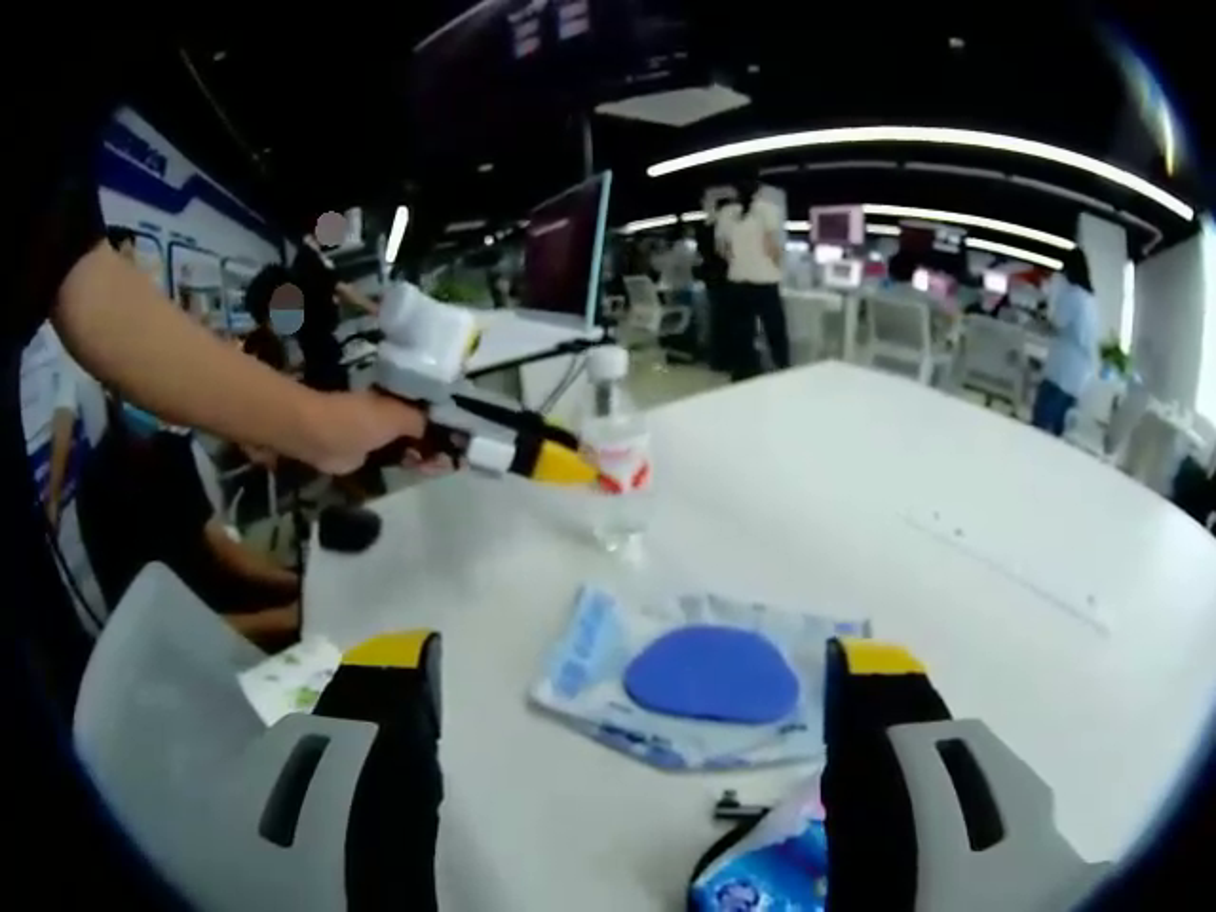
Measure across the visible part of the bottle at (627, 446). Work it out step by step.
Real span ≈ 4.6 cm
Endpoints: (589, 450), (649, 444)
Span in the image = √((649 - 589)² + (450 - 444)²) = 60 px
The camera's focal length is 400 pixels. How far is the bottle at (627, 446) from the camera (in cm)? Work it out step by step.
Depth = focal length · real span / span in the image = 400 · 4.6 / 60 = 30.7 cm
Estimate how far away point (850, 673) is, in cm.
7.7
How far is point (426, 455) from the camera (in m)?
0.282
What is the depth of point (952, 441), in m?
0.501
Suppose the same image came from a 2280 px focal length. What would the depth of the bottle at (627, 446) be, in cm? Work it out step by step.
Depth = focal length · real span / span in the image = 2280 · 4.6 / 60 = 174.8 cm
